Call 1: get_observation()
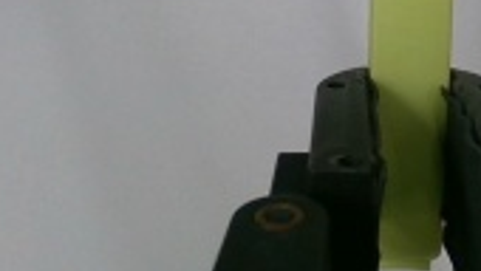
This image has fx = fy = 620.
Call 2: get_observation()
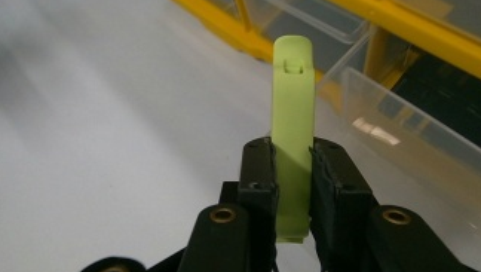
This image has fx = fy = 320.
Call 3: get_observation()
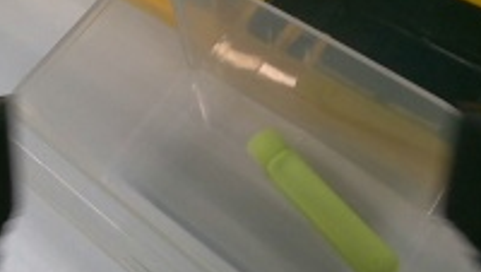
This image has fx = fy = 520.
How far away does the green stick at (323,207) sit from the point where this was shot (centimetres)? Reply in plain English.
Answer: Along the camera's viewing axis, the green stick at (323,207) is 19.3 centimeters out.
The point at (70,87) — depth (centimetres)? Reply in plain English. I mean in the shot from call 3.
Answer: The depth of the point at (70,87) is 16.0 centimeters.
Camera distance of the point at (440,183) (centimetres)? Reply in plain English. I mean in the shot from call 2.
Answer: The point at (440,183) sits 19.2 centimeters from the camera.
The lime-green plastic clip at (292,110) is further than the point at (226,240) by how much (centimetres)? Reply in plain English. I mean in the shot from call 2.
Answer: Compared with the point at (226,240), the lime-green plastic clip at (292,110) is farther from the lens by 2.4 centimeters.
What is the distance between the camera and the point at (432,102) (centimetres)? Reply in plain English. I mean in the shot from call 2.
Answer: The point at (432,102) is at a depth of 22.2 centimeters.
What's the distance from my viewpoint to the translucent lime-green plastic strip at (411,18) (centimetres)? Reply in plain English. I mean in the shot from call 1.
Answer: The range from the camera to the translucent lime-green plastic strip at (411,18) is 8.1 centimeters.
